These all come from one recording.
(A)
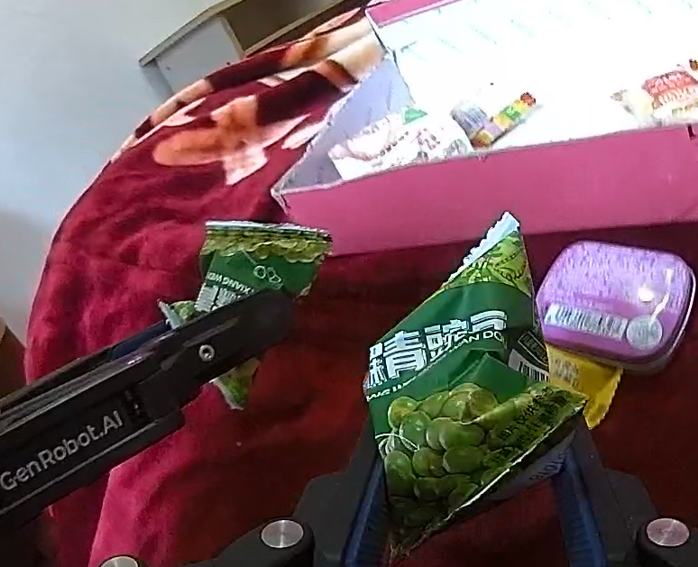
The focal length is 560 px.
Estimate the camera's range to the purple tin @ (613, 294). 7 inches
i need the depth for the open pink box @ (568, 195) 8 inches
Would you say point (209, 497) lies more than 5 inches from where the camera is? Yes
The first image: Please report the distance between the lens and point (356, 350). 10 inches
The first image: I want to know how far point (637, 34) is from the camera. 11 inches
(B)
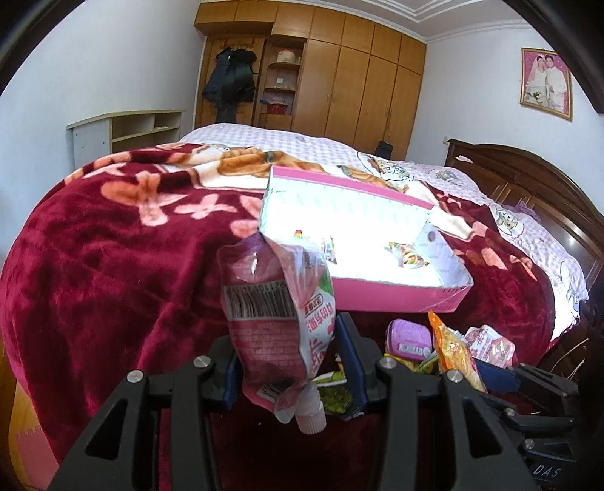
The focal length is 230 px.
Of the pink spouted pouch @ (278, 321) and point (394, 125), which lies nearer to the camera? The pink spouted pouch @ (278, 321)
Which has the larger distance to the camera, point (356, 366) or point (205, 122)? Point (205, 122)
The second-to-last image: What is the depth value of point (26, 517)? 4 inches
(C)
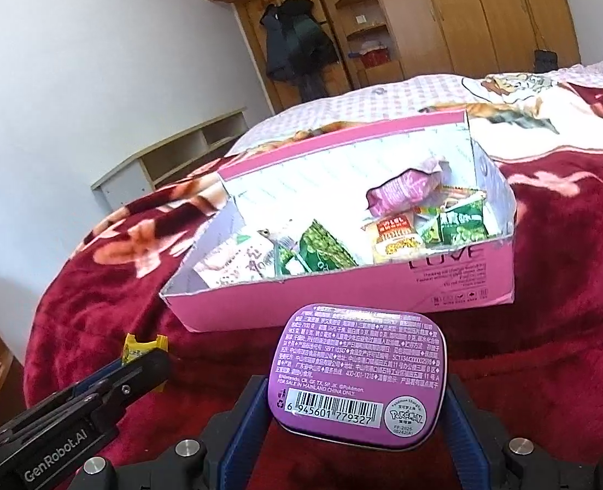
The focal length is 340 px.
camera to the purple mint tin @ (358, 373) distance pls 4 inches
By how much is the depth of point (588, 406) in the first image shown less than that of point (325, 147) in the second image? 31 inches
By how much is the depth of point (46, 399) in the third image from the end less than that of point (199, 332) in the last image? 7 inches
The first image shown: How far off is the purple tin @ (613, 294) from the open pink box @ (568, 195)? 2 inches
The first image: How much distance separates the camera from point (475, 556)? 6 inches
